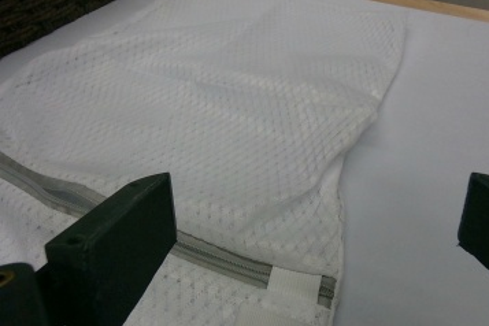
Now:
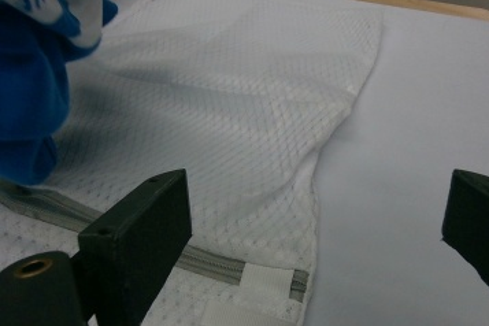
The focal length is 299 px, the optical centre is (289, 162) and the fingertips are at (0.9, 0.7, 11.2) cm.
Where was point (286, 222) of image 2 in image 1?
[313, 227]
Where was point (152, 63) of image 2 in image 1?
[176, 60]
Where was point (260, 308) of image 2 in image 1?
[289, 313]
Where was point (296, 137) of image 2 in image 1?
[322, 142]
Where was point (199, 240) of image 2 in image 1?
[227, 242]
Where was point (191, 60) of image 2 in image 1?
[215, 59]
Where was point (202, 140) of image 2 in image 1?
[226, 140]
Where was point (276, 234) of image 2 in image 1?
[303, 239]
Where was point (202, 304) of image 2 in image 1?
[230, 306]
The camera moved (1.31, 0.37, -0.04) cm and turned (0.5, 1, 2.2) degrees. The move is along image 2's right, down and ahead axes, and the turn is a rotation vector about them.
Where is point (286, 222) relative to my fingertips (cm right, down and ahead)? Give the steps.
In image 1: (313, 227)
Lens distortion: small
With the camera's turn undone = (313, 227) rotated by (-0.5, -1, -2.2) degrees = (310, 229)
Disparity in x = 310 - 286 = 24 px
Pixels from centre = 310 - 289 = 21 px
Depth = (focal length × move right - pixels from centre × move ahead) / disparity = (299 × 1.31 - 21 × (-0.04)) / 24 = (391.69 - (-0.84)) / 24 = 392.53 / 24 = 16.4 cm
Right of the camera = (x - centre x) × depth / focal length = (286 - 289) × 16.4 / 299 = -0.2 cm
Down from the camera = (y - centre y) × depth / focal length = (222 - 162) × 16.4 / 299 = 3.3 cm
Offset = (right, down, depth) - fingertips = (-0.2, 3.3, 16.4) - (0.9, 0.7, 11.2) = (-1.1, 2.6, 5.2) cm
Between the fingers? no
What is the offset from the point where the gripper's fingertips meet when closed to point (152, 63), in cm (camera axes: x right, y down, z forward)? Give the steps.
In image 1: (176, 60)
Lens distortion: small
With the camera's turn undone = (176, 60) rotated by (-0.5, -1, -2.2) degrees = (167, 67)
Disparity in x = 167 - 152 = 15 px
Pixels from centre = 167 - 289 = -122 px
Depth = (focal length × move right - pixels from centre × move ahead) / disparity = (299 × 1.31 - (-122) × (-0.04)) / 15 = (391.69 - 4.88) / 15 = 386.81 / 15 = 25.8 cm
Right of the camera = (x - centre x) × depth / focal length = (152 - 289) × 25.8 / 299 = -11.8 cm
Down from the camera = (y - centre y) × depth / focal length = (63 - 162) × 25.8 / 299 = -8.5 cm
Offset = (right, down, depth) - fingertips = (-11.8, -8.5, 25.8) - (0.9, 0.7, 11.2) = (-12.7, -9.2, 14.6) cm
Between the fingers? no
